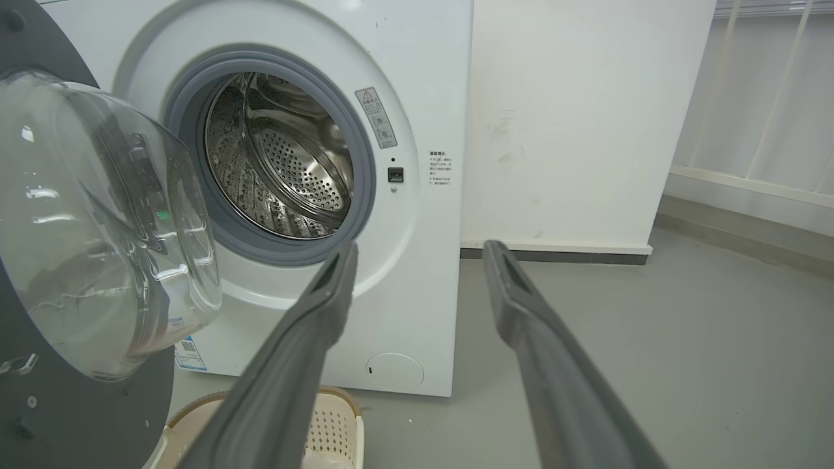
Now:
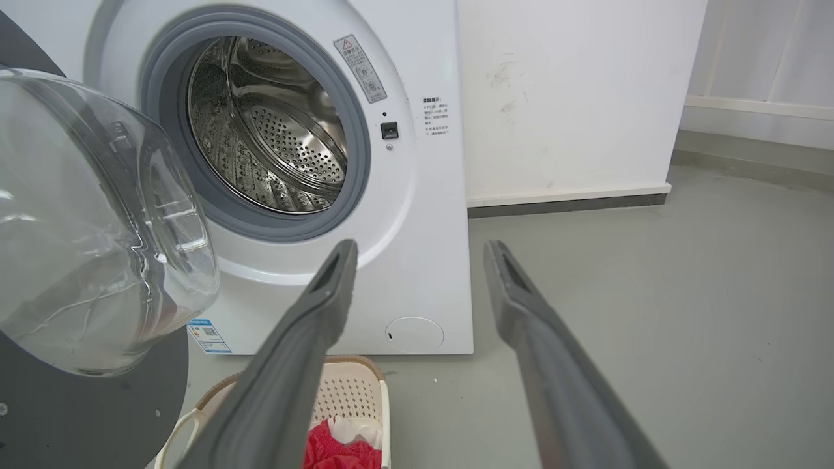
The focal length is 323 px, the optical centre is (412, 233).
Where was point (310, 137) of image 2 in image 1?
[315, 164]
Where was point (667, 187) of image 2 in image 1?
[648, 249]
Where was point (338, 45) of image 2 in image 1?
[359, 95]
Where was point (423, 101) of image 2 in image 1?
[430, 154]
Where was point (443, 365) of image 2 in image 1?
[419, 405]
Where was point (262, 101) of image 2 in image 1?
[274, 126]
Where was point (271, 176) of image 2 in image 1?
[271, 197]
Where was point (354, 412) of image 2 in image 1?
[326, 446]
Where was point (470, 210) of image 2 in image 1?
[462, 250]
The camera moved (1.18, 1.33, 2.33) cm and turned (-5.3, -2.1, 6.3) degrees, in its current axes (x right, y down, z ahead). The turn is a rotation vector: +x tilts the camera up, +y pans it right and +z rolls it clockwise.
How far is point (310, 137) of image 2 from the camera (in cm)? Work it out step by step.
In image 1: (315, 164)
Lens distortion: small
Corrected for the turn = (315, 164) rotated by (5.3, 2.1, -6.3) degrees = (317, 144)
Disparity in x = 317 − 310 = 7 px, too small to triangulate
Estimated depth ≈ 84.7 cm
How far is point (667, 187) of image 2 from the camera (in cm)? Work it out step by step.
In image 1: (648, 249)
Lens distortion: small
Corrected for the turn = (648, 249) rotated by (5.3, 2.1, -6.3) degrees = (666, 192)
Disparity in y = 192 − 187 = 5 px, too small to triangulate
Estimated depth ≈ 103.2 cm
